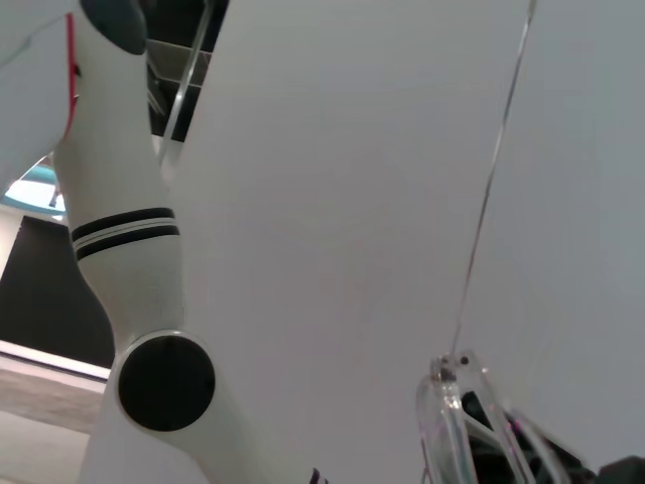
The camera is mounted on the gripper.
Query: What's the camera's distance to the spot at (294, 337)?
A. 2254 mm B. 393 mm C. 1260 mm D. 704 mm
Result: D
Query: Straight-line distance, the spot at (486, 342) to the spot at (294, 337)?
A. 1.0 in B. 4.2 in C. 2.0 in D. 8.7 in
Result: D
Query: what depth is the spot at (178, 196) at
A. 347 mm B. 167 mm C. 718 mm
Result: C
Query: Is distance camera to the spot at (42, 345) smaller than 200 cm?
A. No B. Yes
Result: A
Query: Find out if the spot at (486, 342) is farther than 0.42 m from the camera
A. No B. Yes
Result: B
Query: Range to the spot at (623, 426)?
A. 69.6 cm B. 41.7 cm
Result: A
